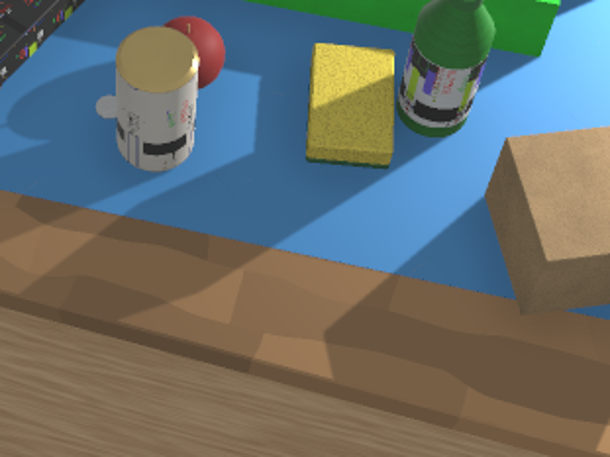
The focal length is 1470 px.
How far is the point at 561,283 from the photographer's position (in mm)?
1166

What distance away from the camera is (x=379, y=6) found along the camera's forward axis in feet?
4.332

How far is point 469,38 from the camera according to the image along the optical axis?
3.875 feet

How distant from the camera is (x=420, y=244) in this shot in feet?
4.033

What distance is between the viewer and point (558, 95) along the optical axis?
132.3cm
